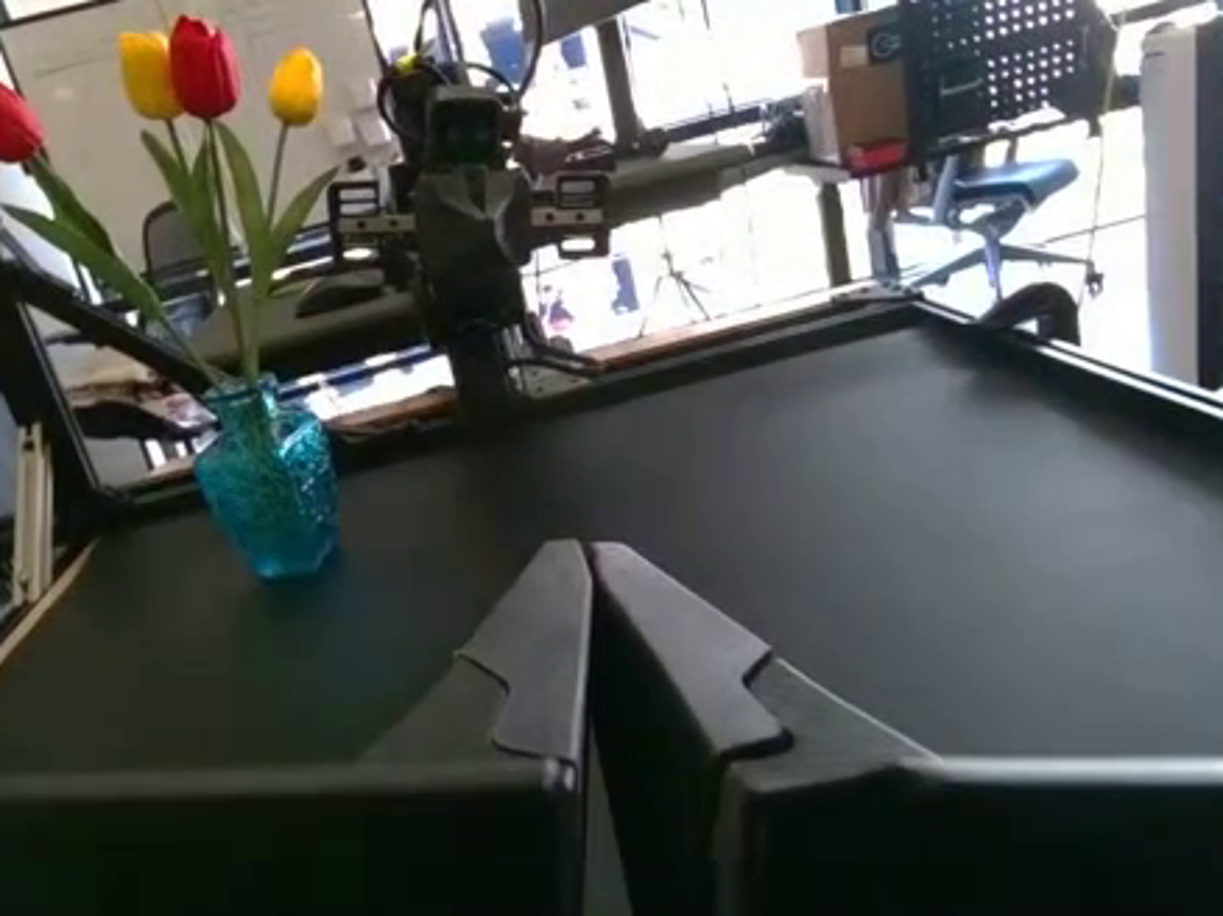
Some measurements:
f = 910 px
Prompt: In pixel coordinates with the origin at the top-left and y increasing downward, which has the larger y value: the blue vase or the red tulip located at (202, 57)? Answer in JSON.
Response: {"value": "the blue vase"}

Prompt: If you stood beside the camera facing the same way as the lens, which side is the blue vase on, right or left? Answer in JSON.
Response: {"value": "left"}

Prompt: Taking the top-left corner as the origin, which would have the maximum y pixel coordinate, the blue vase or the yellow tulip located at (141, 46)? Answer in JSON.
Response: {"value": "the blue vase"}

